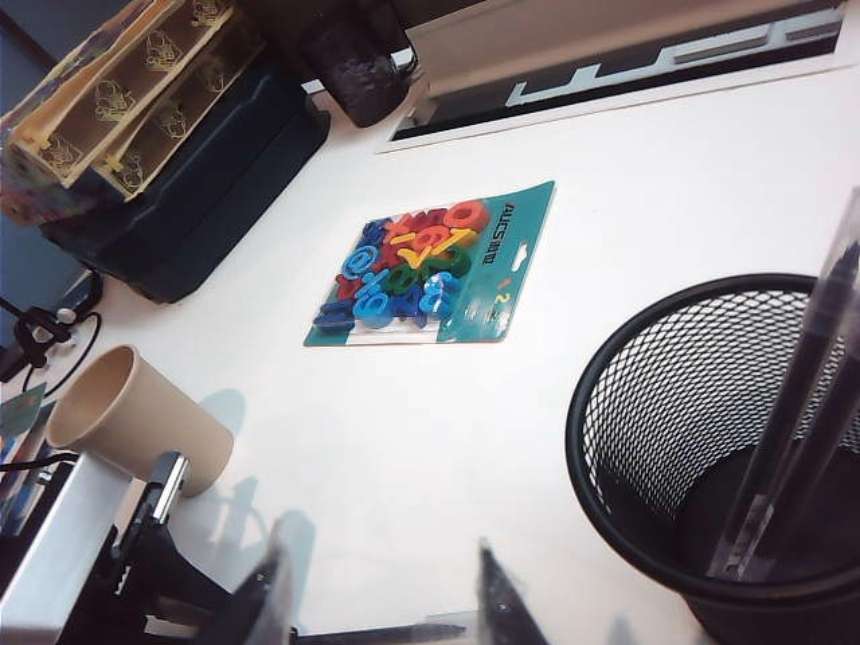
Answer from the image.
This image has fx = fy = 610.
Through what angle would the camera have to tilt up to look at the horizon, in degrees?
Roughly 38 deg.

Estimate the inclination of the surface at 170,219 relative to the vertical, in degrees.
Roughly 1 deg.

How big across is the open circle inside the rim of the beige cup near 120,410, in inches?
Roughly 2.8 inches.

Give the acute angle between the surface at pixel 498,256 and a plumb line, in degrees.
Roughly 89 deg.

